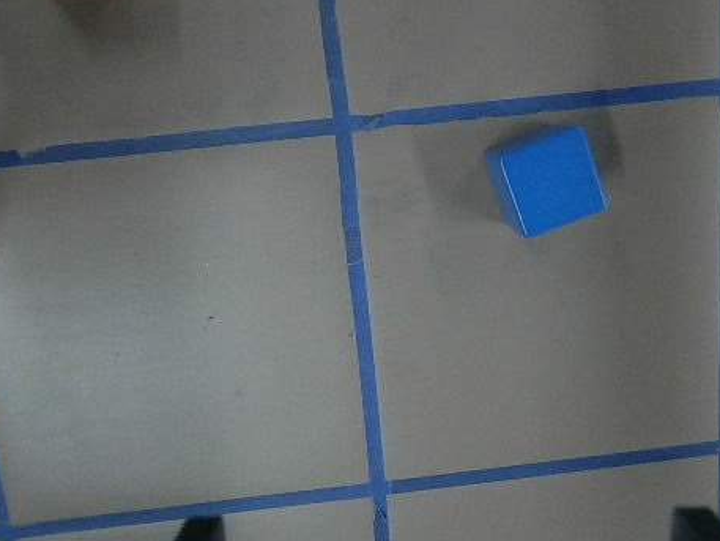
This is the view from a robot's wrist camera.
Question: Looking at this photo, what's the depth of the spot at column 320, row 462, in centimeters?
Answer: ~48.3 centimeters

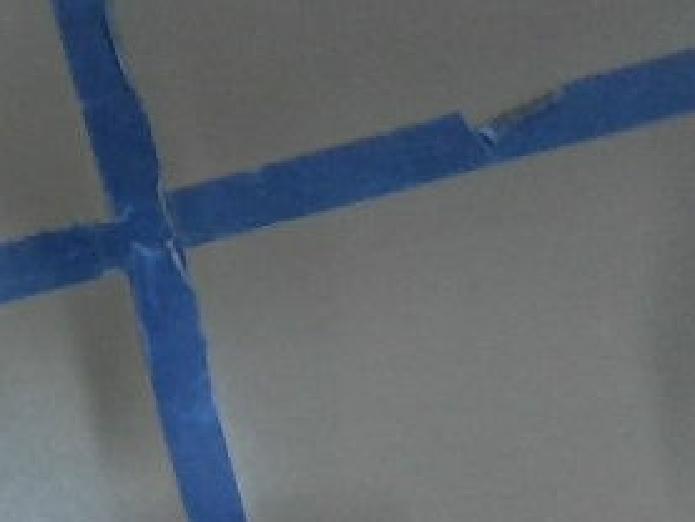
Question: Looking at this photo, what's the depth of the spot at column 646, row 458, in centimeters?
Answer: ~20.5 centimeters

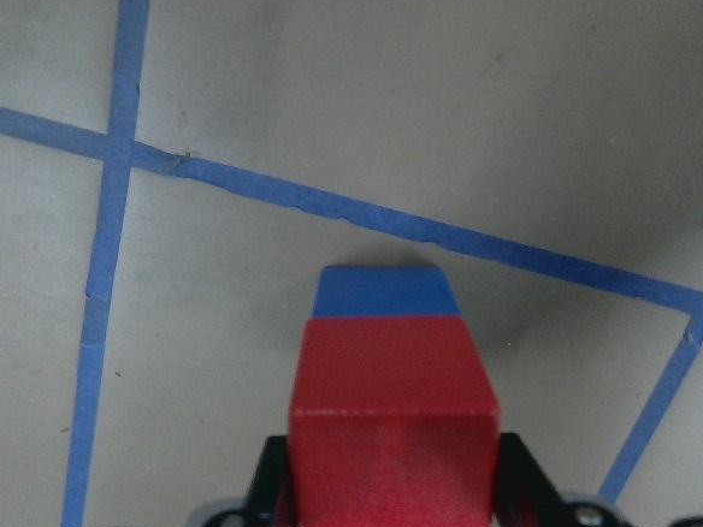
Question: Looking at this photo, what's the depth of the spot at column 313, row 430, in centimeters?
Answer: ~12.8 centimeters

